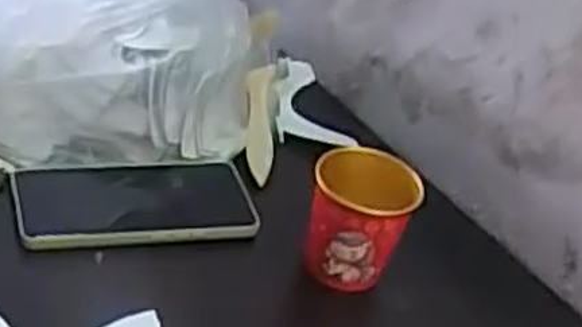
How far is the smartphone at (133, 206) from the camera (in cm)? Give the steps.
Edge pixels: (14, 212), (254, 203)
Actual size parallel to the image plane ≈ 17.0 cm
Apparent size = √((254 − 14)² + (212 − 203)²) = 240 px
Focal length ≈ 970 px
Distance = focal length × actual size ÷ apparent size = 970 × 17.0 ÷ 240 = 68.7 cm
